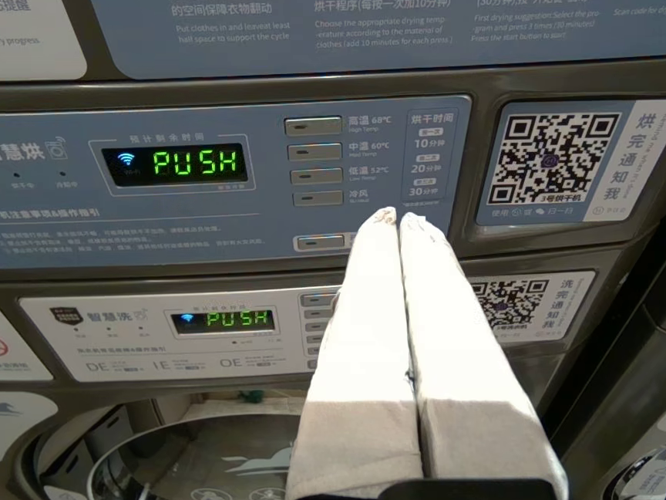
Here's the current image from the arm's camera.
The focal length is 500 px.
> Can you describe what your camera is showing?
My two pale, wrapped gripper fingers are in front of a stacked laundry machine with a blue control panel above a white one, each with a lit display.
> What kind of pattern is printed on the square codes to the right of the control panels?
Black and white QR code pattern
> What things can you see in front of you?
I can see control panels, lit displays, buttons, QR codes, a round machine door and my gripper fingers.
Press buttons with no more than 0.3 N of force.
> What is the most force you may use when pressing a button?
0.3 N
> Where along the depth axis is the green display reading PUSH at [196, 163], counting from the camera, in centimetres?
About 25.9 cm from the camera.
